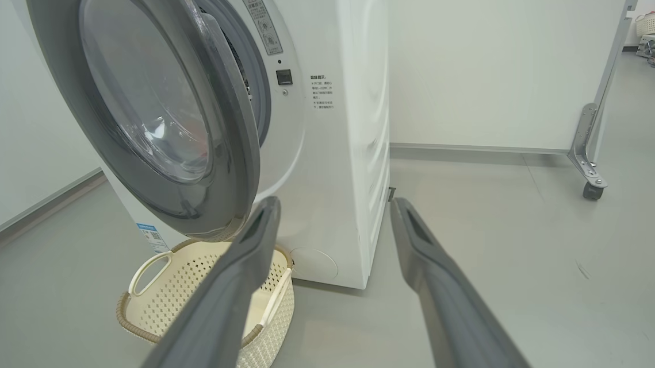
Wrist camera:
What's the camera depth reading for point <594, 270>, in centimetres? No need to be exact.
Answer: 60
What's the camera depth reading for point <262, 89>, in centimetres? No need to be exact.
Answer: 43
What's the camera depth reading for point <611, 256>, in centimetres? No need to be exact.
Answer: 63
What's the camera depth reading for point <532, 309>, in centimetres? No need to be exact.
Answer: 54
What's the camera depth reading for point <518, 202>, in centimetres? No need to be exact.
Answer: 83
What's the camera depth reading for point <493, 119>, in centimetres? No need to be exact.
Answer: 92
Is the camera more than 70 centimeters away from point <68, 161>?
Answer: yes
